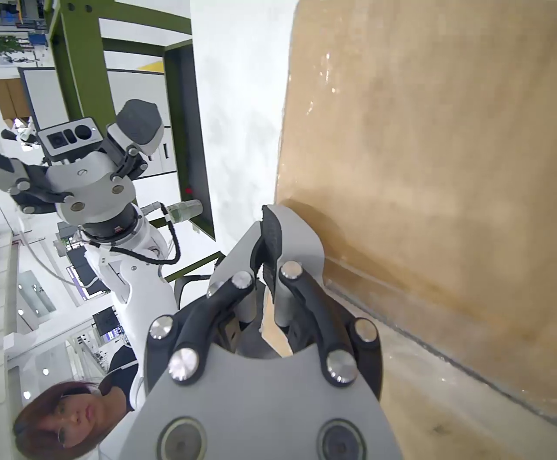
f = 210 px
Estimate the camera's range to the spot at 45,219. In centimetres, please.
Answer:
about 407.2 centimetres
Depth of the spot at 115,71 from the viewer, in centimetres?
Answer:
about 107.3 centimetres
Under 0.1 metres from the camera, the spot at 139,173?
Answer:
no
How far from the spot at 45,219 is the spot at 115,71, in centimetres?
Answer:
about 496.6 centimetres
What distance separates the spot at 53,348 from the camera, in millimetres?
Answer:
about 3471 millimetres
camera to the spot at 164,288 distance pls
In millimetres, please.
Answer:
about 319 millimetres
